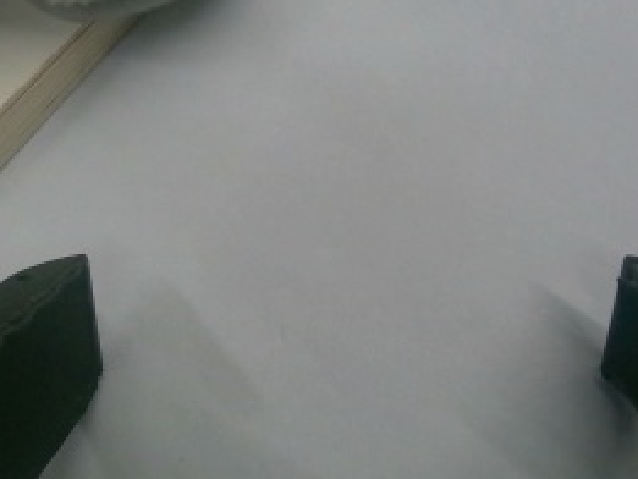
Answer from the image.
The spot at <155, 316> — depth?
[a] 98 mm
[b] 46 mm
a
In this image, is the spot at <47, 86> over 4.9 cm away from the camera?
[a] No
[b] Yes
b
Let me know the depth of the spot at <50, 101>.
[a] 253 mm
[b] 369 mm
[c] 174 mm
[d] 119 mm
d
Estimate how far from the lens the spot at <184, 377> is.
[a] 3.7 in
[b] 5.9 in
a
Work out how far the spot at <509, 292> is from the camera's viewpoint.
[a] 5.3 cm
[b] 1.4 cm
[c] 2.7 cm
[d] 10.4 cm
d
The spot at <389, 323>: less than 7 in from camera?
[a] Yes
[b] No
a
